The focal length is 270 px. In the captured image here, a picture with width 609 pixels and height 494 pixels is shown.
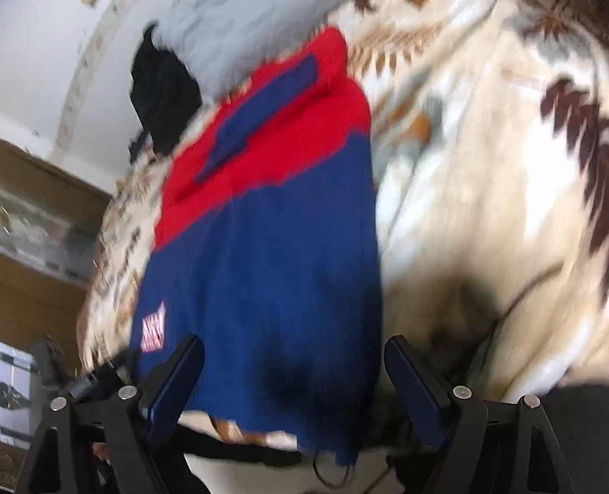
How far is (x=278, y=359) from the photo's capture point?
0.158m

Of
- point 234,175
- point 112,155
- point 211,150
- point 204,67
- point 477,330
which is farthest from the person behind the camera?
point 112,155

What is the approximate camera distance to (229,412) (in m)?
0.173

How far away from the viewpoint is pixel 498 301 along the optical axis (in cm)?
9.3

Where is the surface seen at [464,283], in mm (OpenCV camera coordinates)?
(72, 15, 105)

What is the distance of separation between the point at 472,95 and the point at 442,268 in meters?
0.115

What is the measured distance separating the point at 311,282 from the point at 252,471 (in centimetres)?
73.9

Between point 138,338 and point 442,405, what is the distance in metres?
0.377

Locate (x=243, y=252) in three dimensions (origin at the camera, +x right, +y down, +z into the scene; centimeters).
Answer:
(-5.0, 0.4, 21.8)

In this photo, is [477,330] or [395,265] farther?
[395,265]

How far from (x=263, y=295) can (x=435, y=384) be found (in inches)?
5.37

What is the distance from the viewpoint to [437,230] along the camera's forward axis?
119 millimetres

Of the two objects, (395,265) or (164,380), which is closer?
(164,380)

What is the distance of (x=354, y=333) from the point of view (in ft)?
0.428

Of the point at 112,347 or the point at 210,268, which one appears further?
the point at 112,347

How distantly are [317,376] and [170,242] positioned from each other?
32.0cm

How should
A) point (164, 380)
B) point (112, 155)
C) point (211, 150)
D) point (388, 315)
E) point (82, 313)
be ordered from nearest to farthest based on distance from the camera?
point (164, 380), point (388, 315), point (211, 150), point (82, 313), point (112, 155)

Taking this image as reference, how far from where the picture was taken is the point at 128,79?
2.559ft

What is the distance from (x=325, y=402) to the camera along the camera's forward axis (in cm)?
12.7

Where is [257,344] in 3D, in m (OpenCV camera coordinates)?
(-0.032, 0.067, 0.175)

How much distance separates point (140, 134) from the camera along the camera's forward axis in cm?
96.1

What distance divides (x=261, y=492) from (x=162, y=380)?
766 millimetres

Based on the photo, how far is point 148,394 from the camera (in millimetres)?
64
